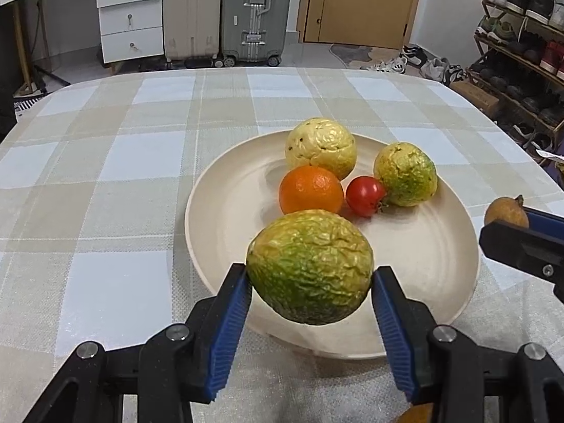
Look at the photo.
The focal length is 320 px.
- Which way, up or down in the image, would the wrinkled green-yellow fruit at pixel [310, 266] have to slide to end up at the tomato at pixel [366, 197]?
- Up.
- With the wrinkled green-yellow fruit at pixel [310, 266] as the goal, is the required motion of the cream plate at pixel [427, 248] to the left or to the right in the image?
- Left.
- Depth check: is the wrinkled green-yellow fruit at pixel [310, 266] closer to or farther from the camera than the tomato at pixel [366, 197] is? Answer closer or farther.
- Closer.
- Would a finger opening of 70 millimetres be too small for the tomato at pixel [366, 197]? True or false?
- False.
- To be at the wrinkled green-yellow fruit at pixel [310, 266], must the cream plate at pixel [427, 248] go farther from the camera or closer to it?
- Closer.
